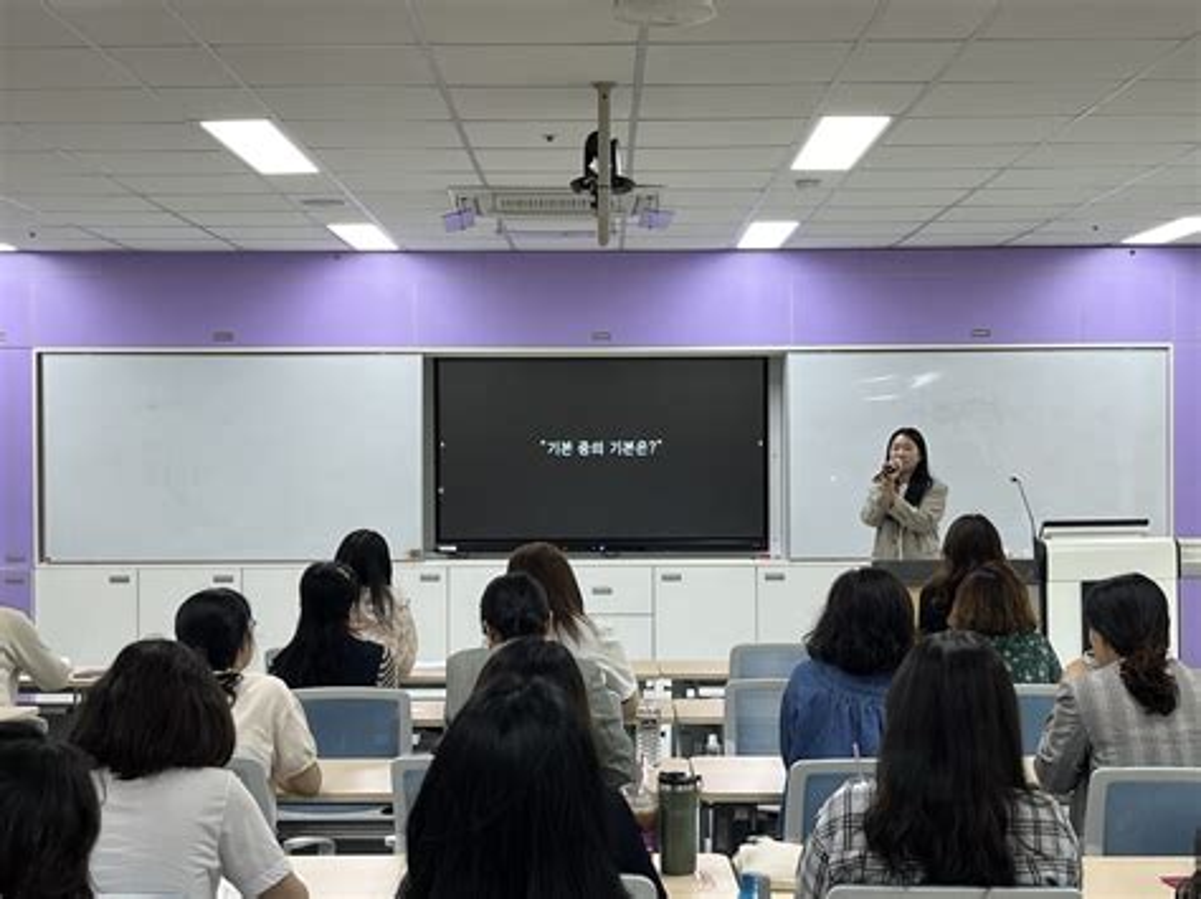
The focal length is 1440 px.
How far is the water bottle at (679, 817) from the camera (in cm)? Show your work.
Edge pixels: (679, 771), (679, 876)
Actual size: about 22.8 cm
Apparent size = 876 - 771 = 105 px
Distance from the camera = focal length * actual size / apparent size = 1440 * 22.8 / 105 = 312.7 cm
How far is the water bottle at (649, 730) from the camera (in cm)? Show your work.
Edge pixels: (647, 700), (647, 768)
Actual size: about 21.5 cm
Apparent size = 768 - 700 = 68 px
Distance from the camera = focal length * actual size / apparent size = 1440 * 21.5 / 68 = 455.3 cm
